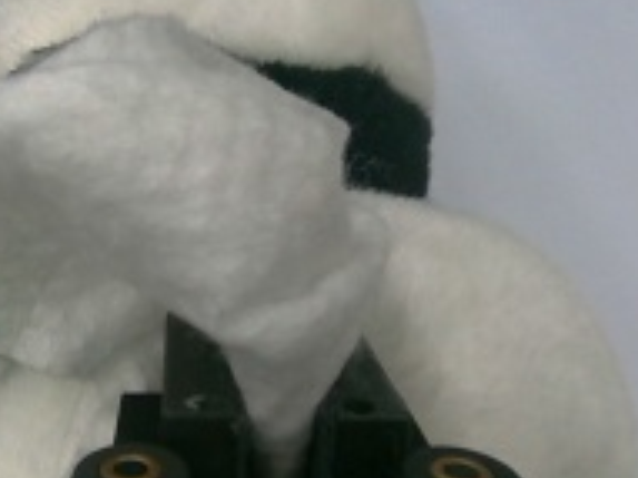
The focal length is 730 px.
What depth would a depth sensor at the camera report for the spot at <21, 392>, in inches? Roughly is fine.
4
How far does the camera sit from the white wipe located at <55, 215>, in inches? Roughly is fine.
3
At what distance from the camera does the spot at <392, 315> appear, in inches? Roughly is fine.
4
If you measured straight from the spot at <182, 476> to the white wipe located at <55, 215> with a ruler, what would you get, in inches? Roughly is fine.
1
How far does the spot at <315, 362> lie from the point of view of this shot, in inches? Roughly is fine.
3
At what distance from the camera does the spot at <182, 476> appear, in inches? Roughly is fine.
3
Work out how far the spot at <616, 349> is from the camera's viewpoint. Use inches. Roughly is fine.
9
